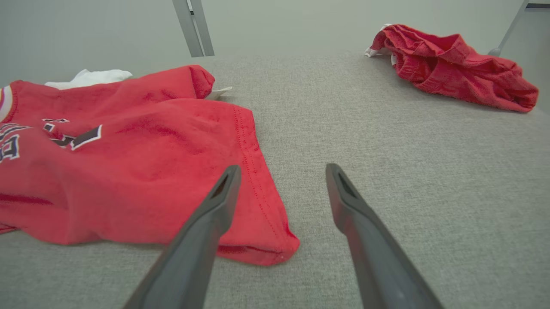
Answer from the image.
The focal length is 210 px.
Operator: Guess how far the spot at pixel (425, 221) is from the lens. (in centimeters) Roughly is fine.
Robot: About 15 centimeters
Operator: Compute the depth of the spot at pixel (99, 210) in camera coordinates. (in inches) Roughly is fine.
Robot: About 5 inches
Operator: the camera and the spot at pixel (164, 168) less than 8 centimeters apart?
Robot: No
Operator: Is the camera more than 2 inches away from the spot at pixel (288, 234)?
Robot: Yes
